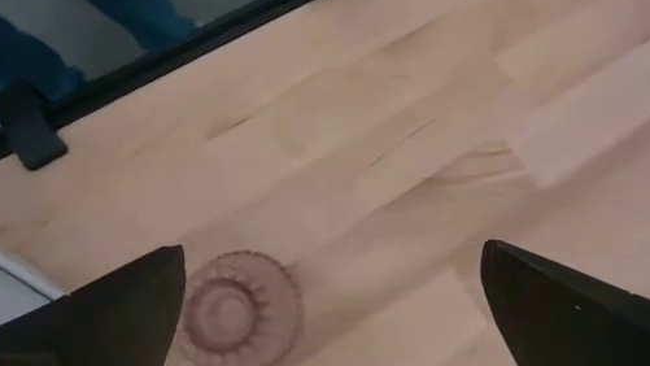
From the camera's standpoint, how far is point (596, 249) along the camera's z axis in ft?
0.886

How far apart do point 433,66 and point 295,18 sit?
0.102 meters

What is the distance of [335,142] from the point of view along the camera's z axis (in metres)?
0.273

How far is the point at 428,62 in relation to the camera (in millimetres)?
295

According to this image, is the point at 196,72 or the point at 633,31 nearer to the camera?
the point at 196,72

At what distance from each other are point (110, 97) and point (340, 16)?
0.544 ft

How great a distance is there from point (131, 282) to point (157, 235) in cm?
18.2

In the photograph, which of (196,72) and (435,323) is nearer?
(435,323)

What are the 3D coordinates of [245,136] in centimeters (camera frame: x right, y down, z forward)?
(-5.1, -2.9, 26.8)

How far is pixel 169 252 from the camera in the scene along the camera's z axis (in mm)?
93

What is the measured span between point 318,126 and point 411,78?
73 mm

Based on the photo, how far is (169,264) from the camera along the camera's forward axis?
9.1 centimetres

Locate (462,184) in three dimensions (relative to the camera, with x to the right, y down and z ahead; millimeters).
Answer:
(86, 1, 273)

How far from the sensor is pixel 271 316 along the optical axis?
240 mm

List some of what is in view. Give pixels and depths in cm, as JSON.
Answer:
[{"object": "pink holder", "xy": [239, 312], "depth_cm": 15.3}]

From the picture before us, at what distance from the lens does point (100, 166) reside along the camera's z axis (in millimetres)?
253

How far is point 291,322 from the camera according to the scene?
0.787ft

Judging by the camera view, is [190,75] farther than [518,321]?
Yes
